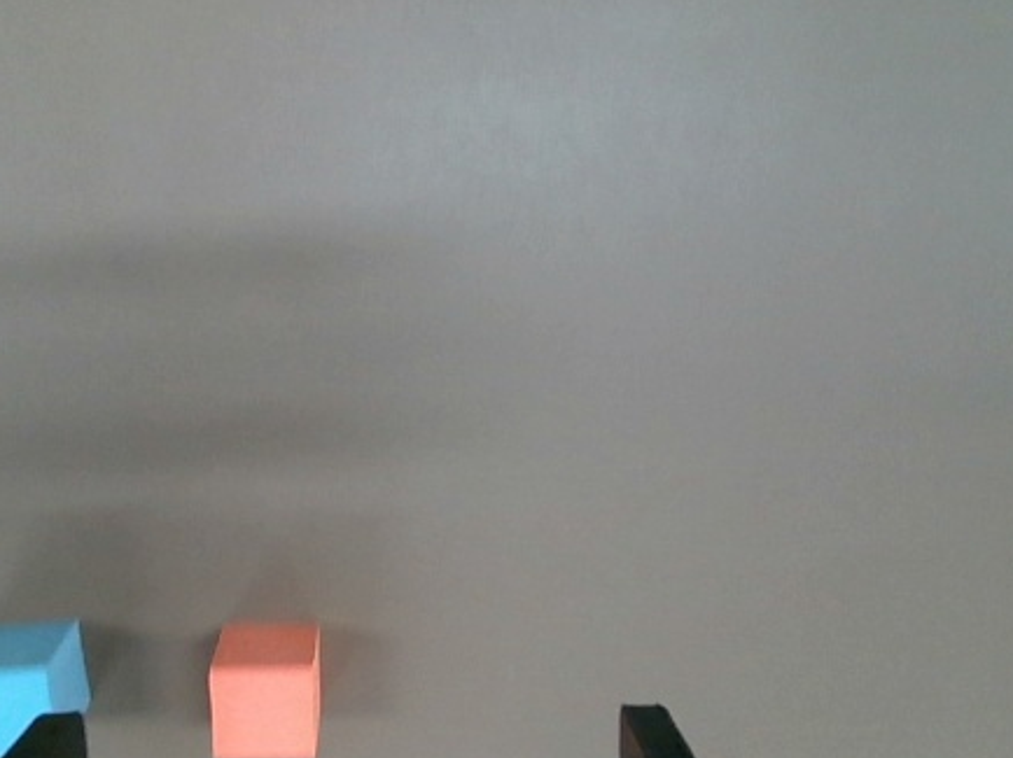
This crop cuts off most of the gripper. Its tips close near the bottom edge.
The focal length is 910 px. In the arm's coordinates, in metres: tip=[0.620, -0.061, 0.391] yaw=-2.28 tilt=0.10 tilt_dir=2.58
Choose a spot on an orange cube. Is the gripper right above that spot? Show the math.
Orange cube: pixel (264, 693)
Going straight down, the gripper lands at: (380, 355)
Error right in the image ≈ -0.071 m
Error up in the image ≈ -0.192 m
Image right, in the arm's axes = (cos(yaw), sin(yaw)) = (cos(-2.28), sin(-2.28)) = (-0.651, -0.759)
Image up, in the arm's axes = (-sin(yaw), cos(yaw)) = (0.759, -0.651)
Move = error right × image right + error up × image up = -0.071 × (-0.651, -0.759) + (-0.192) × (0.759, -0.651) = (-0.100, 0.179) m
Target = tip + move = (0.620, -0.061) + (-0.100, 0.179) = (0.520, 0.118) m
Distance to move = √((-0.100)² + 0.179²) = 0.205 m
Lined up (within 0.02 m)? 0.205 ≥ 0.02, so no
